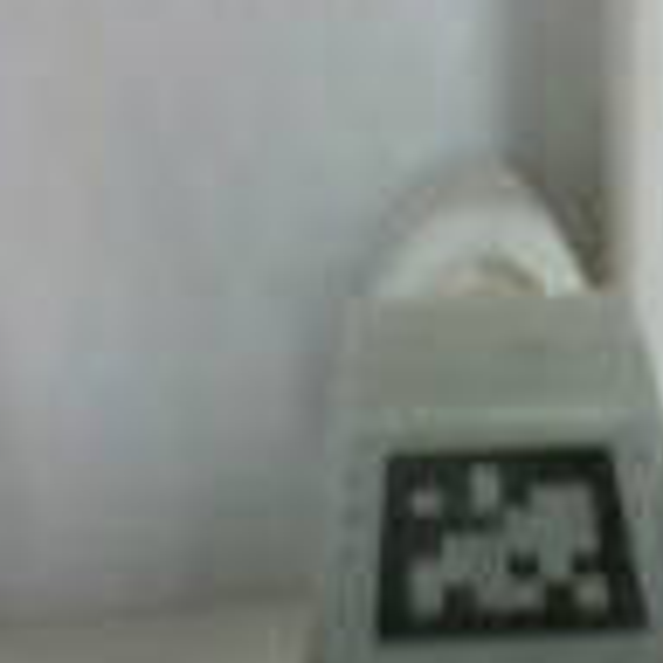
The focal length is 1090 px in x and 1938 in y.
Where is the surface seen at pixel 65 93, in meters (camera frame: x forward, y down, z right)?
(0.157, -0.018, -0.036)

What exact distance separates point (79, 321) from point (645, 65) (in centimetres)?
8.2

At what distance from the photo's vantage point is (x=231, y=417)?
0.523 feet

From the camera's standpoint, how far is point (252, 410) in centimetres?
15.9

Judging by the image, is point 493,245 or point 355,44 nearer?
point 493,245

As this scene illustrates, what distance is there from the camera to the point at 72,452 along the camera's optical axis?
0.162 metres

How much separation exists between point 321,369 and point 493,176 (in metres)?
0.030

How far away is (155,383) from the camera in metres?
0.160

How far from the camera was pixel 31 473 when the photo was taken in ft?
0.532

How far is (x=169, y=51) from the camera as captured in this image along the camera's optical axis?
15.5 cm

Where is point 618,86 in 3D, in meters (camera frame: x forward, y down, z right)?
(0.139, -0.018, 0.037)

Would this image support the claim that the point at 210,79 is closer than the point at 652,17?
No

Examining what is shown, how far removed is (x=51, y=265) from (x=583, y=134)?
76mm

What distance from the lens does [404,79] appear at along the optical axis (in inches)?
6.02

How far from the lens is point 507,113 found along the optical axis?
15.2cm

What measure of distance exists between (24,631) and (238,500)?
0.108ft

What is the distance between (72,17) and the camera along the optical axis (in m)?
0.156

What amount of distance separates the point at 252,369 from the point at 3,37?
0.042 meters

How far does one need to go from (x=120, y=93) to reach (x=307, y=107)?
1.01 inches

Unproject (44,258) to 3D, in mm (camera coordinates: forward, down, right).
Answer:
(159, -6, -40)
